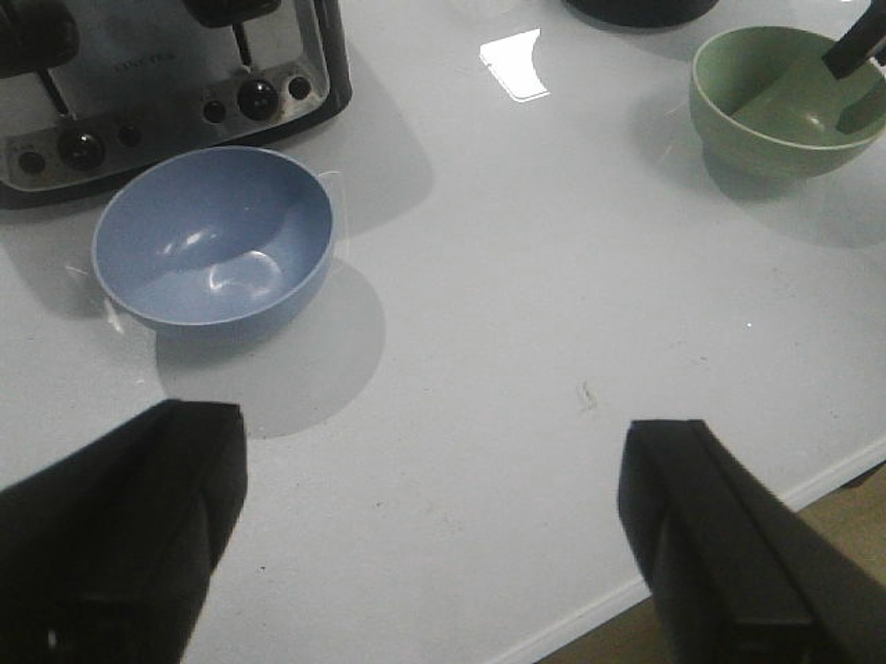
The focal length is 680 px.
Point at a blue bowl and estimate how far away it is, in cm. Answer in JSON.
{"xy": [213, 245], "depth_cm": 43.7}
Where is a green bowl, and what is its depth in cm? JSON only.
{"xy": [742, 61], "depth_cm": 49.7}
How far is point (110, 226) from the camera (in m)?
0.39
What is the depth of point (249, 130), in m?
0.47
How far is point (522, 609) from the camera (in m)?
0.32
